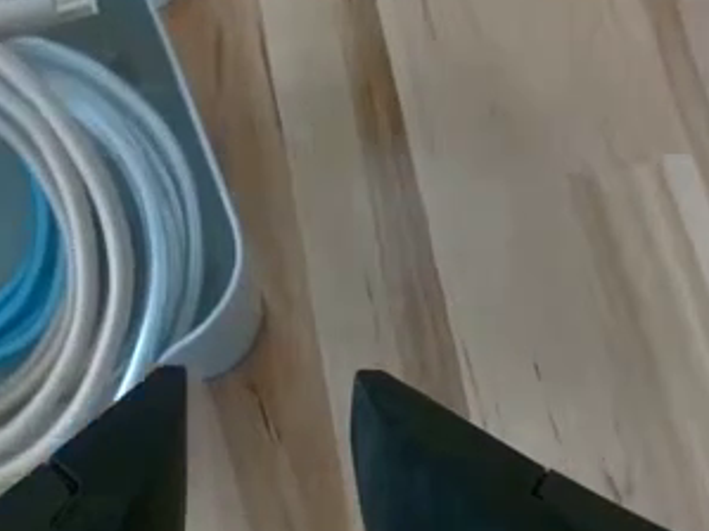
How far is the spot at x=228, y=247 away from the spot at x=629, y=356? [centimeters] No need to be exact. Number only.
14
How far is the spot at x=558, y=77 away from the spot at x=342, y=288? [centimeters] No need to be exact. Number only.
11
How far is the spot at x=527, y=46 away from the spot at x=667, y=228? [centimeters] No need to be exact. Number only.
8
